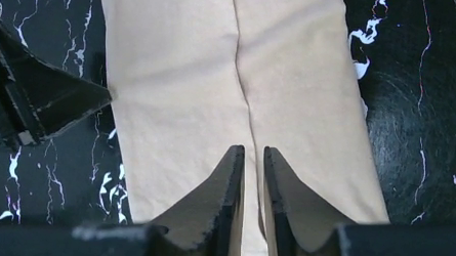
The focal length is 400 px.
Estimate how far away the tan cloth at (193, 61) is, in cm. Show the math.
Real span ≈ 22.1 cm
Edge pixels: (109, 79), (345, 31)
Span in the image = sqrt((345 - 109)^2 + (79 - 31)^2) = 241 px
Depth = focal length * real span / span in the image = 400 * 22.1 / 241 = 36.7 cm
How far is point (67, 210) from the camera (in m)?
0.393
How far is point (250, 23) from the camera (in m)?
0.352
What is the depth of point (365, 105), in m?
0.334
